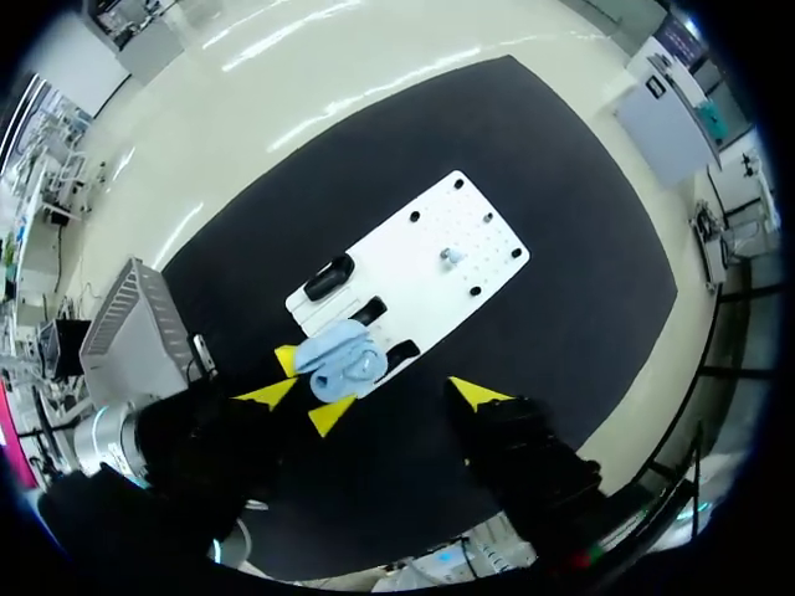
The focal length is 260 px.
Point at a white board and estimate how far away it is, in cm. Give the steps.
Location: (401, 267)
Edges: (371, 233), (449, 332)
Size in pixels = sqrt((449 - 371)^2 + (332 - 233)^2) = 126 px
Physical size: about 15.7 cm
Distance from the camera = focal length * physical size / size in pixels = 260 * 15.7 / 126 = 32.4 cm
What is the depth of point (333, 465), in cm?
29.5
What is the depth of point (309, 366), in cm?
14.0
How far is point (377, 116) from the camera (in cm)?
35.2
